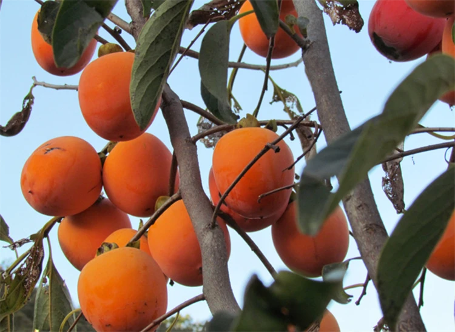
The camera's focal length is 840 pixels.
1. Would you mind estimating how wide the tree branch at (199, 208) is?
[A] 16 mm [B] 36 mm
[A]
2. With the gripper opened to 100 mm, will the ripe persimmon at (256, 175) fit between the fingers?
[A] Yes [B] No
[A]
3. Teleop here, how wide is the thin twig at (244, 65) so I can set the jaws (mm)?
5 mm
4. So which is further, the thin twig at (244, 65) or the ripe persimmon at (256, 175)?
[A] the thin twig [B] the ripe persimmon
[A]
